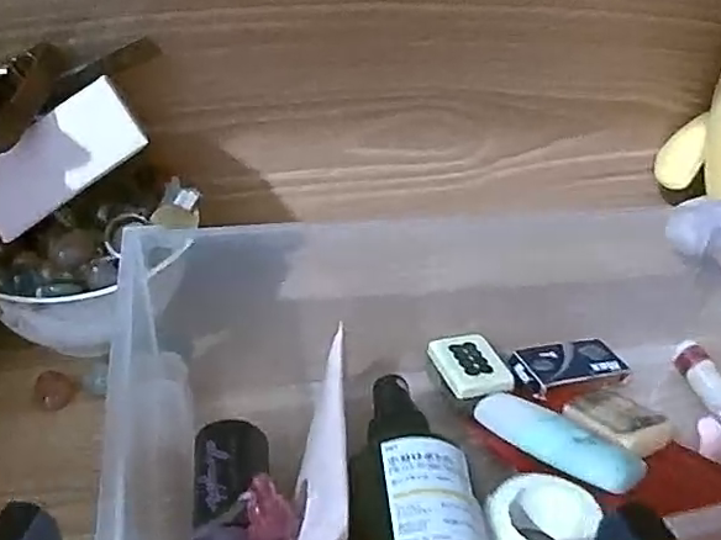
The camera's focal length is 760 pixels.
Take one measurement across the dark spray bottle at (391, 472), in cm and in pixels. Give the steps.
True size ≈ 3.6 cm
Endpoints: (349, 478), (465, 462)
Size in the image = √((465 - 349)² + (478 - 462)²) = 117 px
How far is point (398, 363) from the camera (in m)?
0.33
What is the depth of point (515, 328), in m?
0.33
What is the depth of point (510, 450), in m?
0.28
